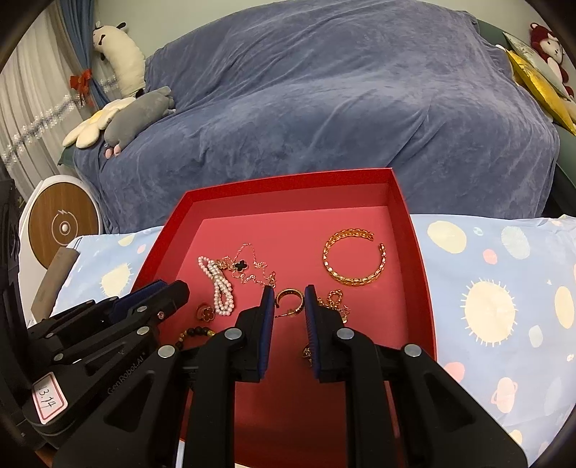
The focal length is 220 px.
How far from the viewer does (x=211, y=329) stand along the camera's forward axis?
178mm

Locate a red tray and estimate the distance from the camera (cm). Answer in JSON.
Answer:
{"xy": [158, 245], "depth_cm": 20.7}

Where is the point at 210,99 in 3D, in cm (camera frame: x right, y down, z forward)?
(-36.7, -62.8, 85.6)

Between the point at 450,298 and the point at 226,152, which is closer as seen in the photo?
the point at 450,298

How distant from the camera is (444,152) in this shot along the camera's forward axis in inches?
19.05

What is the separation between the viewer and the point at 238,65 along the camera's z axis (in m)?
0.775

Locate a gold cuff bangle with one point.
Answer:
(355, 261)

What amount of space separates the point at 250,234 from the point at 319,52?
880 mm

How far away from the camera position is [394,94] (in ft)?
1.647

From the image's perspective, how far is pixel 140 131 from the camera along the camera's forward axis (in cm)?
82.1

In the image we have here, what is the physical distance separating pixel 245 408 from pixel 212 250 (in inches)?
6.77

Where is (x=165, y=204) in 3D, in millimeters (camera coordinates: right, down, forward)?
(-499, -120, 797)

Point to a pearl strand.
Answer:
(218, 283)

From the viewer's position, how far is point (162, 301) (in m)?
0.118

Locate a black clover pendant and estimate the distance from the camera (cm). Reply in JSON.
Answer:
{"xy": [240, 265], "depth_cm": 21.7}

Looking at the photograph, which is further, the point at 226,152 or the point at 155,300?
the point at 226,152

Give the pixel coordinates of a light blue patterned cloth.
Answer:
[504,288]

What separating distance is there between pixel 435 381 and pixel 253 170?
663mm

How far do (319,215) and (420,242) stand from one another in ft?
0.365

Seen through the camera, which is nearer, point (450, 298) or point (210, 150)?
point (450, 298)

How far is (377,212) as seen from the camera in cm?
22.1

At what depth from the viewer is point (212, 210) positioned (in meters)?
0.270
